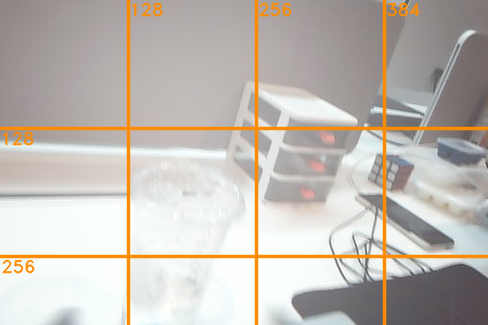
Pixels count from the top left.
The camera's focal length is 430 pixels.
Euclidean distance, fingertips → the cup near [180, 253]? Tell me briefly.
Looks like 24.3 centimeters.

